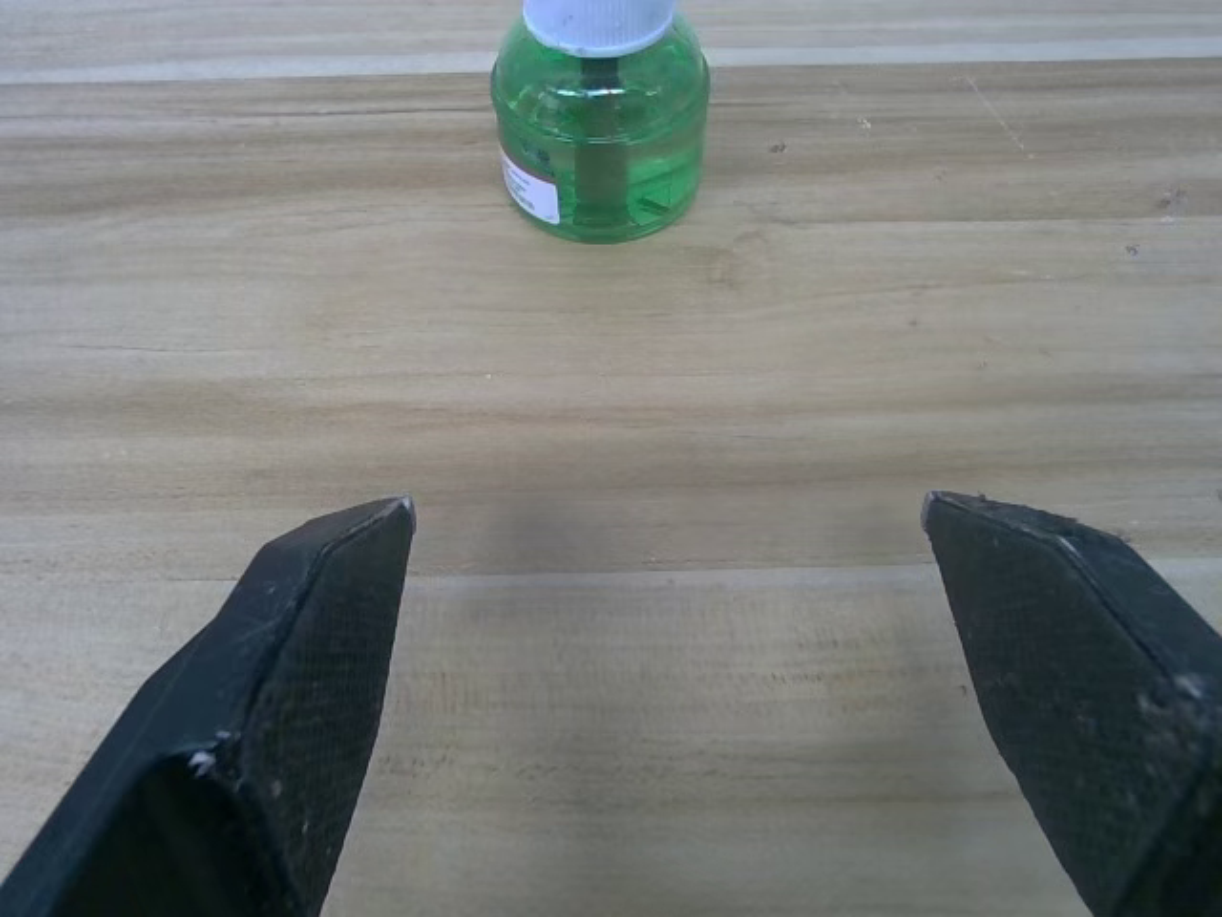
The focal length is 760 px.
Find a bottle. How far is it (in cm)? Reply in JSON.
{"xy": [602, 117], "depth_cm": 13.7}
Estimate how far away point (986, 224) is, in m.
0.158
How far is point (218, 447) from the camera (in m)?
0.139
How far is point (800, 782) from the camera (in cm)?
10.8
